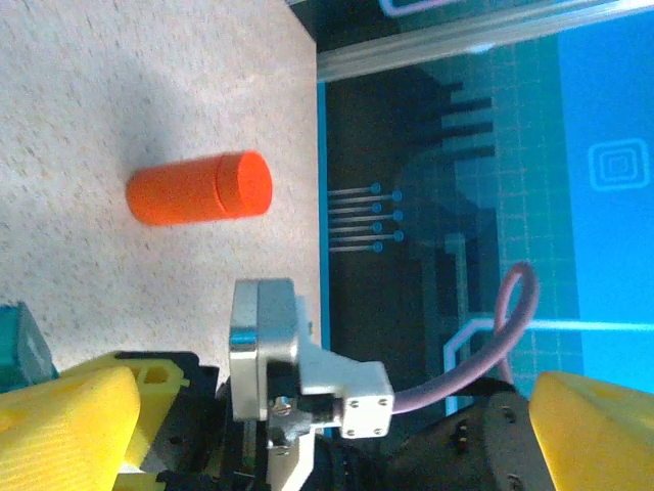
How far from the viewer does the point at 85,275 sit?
286 millimetres

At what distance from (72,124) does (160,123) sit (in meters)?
0.091

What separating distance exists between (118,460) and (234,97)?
1.501ft

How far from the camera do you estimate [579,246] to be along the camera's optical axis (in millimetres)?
607

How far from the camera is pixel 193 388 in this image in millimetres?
178

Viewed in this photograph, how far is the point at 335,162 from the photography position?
0.779m

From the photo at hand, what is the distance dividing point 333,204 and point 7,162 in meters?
0.570

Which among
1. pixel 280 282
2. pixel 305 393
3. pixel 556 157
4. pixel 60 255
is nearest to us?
pixel 305 393

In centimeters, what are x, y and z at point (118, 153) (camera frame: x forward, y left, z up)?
(31.8, 16.8, 7.3)

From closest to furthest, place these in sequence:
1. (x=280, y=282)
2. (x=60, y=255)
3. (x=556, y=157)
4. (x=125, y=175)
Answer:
(x=280, y=282) → (x=60, y=255) → (x=125, y=175) → (x=556, y=157)

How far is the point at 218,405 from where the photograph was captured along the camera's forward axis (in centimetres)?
18.0

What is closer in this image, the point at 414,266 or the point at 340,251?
the point at 414,266

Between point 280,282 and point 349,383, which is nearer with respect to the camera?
point 349,383

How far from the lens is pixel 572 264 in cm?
60.9

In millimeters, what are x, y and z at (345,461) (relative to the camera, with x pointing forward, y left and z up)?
(189, -9, -103)

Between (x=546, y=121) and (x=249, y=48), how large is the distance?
1.573ft

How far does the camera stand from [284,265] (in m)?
0.578

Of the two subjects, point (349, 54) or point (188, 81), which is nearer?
point (188, 81)

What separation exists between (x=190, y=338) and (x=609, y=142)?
2.157 ft

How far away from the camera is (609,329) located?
0.580 meters

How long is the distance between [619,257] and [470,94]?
353mm

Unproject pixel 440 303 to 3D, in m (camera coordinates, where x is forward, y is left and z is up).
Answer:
(0.680, -0.195, -0.100)

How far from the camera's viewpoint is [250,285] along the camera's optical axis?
0.505 ft
